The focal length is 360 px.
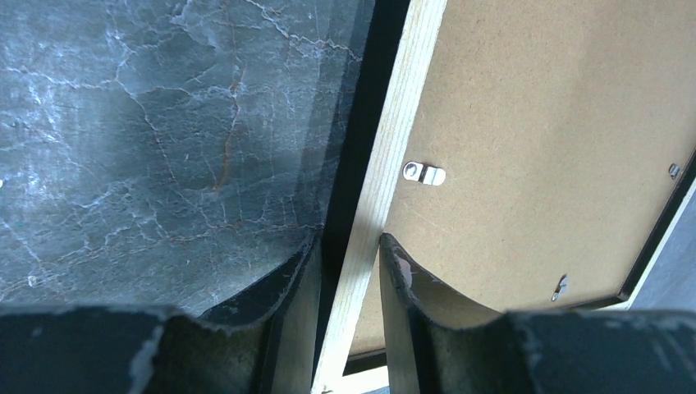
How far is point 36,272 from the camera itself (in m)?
0.106

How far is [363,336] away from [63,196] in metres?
0.132

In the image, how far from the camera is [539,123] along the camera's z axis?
0.593 feet

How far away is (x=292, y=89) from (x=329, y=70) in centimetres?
1.6

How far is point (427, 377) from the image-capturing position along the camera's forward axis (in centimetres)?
5.9

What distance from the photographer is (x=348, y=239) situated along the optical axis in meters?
0.137

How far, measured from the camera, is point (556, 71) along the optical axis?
173 millimetres

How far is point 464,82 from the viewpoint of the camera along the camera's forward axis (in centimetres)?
14.7

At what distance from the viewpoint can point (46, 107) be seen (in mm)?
94

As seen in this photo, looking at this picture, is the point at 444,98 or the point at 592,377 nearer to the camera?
the point at 592,377

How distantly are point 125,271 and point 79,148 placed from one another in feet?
0.140

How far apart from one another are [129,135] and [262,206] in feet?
0.160

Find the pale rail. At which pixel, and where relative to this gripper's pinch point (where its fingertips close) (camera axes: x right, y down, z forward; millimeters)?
(402, 123), offset (20, -46, -19)

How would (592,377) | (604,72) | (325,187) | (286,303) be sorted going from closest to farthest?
(592,377) < (286,303) < (325,187) < (604,72)

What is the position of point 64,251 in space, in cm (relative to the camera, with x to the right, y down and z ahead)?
(-8.9, 1.6, 10.8)

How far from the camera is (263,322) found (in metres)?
0.063

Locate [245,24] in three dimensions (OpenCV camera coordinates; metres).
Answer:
(-0.033, -0.054, 0.109)

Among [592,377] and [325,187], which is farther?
[325,187]
